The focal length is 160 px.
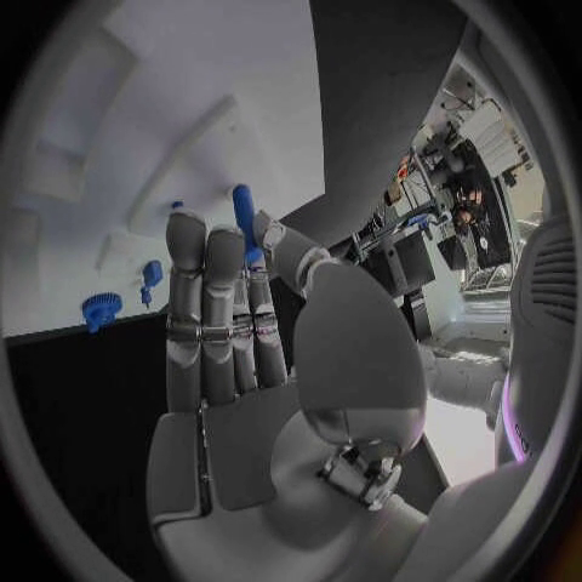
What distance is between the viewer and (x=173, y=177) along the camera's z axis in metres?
0.082

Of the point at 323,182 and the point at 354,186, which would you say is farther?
the point at 354,186

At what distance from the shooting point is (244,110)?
0.233 feet

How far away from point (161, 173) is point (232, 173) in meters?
0.052

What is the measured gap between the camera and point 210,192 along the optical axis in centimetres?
11.3

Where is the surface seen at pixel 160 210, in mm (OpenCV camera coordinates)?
(-94, -48, 96)

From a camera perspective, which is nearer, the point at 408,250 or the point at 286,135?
the point at 286,135

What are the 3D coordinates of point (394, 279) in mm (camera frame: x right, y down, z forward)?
(716, -56, 939)

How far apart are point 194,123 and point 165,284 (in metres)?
0.222

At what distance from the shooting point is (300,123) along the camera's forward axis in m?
0.094

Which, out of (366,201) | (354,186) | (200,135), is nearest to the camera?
(200,135)

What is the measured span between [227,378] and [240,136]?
117mm

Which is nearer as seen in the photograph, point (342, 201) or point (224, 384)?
point (224, 384)

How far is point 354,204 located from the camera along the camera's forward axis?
0.294m

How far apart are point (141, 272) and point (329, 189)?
257 mm

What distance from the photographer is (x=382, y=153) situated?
16.2 centimetres

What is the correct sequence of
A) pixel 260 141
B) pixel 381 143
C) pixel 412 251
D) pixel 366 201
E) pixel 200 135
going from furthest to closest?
pixel 412 251 > pixel 366 201 > pixel 381 143 > pixel 260 141 > pixel 200 135

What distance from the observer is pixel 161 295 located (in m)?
0.247

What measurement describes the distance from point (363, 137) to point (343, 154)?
0.026 metres

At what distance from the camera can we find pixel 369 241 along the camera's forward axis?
40.07 inches

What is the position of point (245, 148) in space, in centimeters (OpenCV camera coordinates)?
(-2.8, -7.8, 9.5)

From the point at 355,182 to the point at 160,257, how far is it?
271mm

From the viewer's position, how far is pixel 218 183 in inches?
4.34
